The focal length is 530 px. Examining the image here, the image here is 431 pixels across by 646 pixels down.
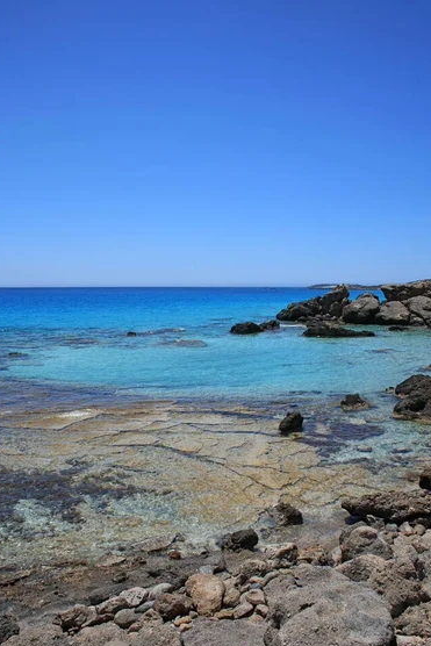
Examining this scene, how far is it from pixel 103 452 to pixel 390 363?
57.7 ft

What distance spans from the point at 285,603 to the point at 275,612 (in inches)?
4.5

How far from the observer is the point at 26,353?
3011cm

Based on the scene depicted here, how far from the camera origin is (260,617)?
16.4 feet

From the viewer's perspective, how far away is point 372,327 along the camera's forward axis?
152 ft

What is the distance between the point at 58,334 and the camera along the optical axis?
43.5m

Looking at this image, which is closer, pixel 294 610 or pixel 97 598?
pixel 294 610

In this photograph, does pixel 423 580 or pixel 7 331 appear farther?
pixel 7 331

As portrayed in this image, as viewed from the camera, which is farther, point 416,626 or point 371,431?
point 371,431

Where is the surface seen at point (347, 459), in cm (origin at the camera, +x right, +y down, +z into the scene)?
(270, 279, 1067)

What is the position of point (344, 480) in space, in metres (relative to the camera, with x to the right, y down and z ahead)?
(2.35, 2.88, 9.54)

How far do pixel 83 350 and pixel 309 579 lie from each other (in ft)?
91.8

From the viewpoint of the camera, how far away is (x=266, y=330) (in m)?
44.5

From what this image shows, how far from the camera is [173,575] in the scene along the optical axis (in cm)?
631

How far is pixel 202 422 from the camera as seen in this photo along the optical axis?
13796 mm

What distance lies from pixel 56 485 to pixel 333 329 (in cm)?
3180

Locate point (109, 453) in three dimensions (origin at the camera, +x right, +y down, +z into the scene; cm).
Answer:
(-224, 277, 1111)

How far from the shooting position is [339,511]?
8.29 meters

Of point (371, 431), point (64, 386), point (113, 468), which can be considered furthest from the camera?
point (64, 386)

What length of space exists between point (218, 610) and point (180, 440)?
22.5ft

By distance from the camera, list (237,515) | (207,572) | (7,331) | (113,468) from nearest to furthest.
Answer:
(207,572) → (237,515) → (113,468) → (7,331)

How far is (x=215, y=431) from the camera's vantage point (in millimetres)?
12887

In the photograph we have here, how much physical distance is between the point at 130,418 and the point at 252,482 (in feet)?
18.3
